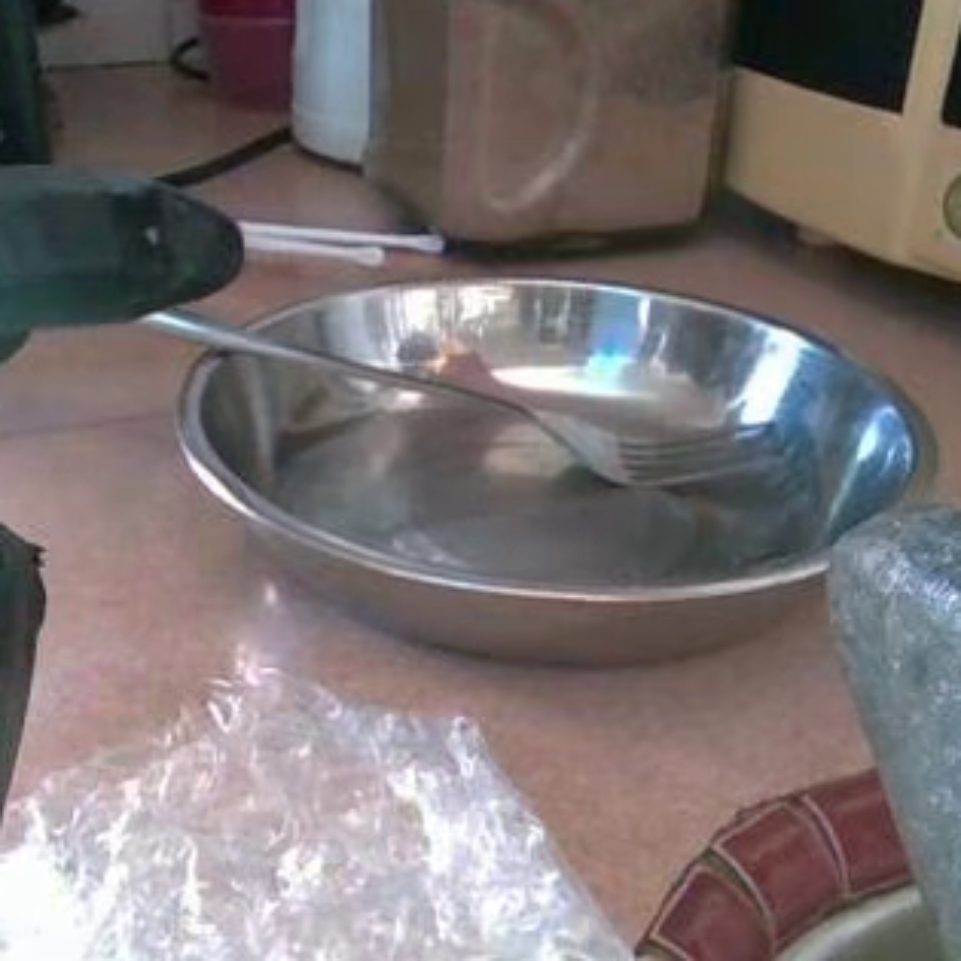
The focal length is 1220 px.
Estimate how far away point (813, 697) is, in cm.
23.4
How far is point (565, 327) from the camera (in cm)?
33.1
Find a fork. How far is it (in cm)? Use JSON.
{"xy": [629, 459], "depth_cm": 30.0}
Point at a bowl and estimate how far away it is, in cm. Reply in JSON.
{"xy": [440, 520], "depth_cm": 28.4}
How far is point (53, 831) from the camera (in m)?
0.19
